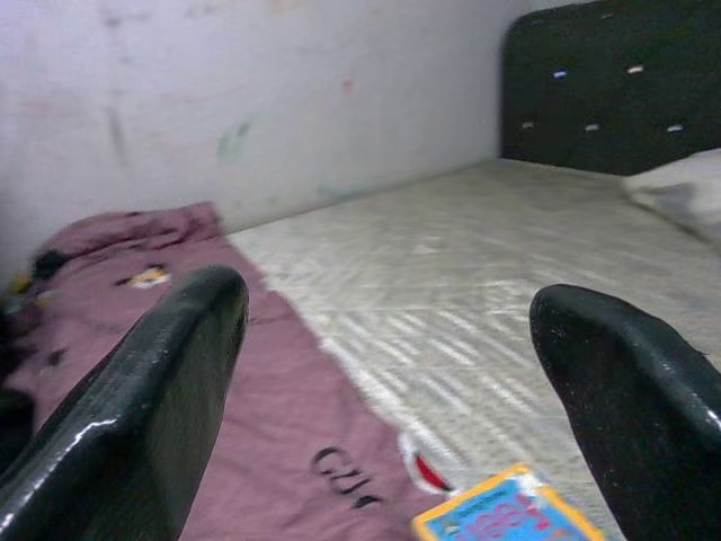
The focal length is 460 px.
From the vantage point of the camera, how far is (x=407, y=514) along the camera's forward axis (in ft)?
1.582

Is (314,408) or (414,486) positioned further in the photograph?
(314,408)

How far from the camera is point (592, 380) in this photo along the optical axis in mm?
79

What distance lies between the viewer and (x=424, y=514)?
481 millimetres

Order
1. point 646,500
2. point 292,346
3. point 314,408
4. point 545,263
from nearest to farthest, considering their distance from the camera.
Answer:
point 646,500
point 314,408
point 292,346
point 545,263

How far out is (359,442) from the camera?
566 mm

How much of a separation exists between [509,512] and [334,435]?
0.727 feet

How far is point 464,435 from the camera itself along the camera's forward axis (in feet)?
1.975

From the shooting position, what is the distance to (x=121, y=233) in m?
1.210

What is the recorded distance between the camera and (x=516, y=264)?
1048mm

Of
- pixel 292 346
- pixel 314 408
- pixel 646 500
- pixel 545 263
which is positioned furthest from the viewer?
pixel 545 263

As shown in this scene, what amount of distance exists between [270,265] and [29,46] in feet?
2.460

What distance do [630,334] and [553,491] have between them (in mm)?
530

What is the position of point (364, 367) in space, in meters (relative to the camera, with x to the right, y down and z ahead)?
(-0.004, 0.165, 0.750)

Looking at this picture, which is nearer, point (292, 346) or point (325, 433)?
point (325, 433)

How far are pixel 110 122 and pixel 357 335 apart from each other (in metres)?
0.904

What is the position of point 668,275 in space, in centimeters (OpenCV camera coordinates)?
(62.0, 1.8, 94.1)

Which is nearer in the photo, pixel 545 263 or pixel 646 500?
pixel 646 500

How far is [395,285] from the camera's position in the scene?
1.001m

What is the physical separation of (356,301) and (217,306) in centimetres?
87.3

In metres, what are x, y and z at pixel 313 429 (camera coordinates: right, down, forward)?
(-0.069, 0.212, 0.596)

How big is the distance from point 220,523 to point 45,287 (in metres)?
0.919

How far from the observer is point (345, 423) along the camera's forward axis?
23.59 inches
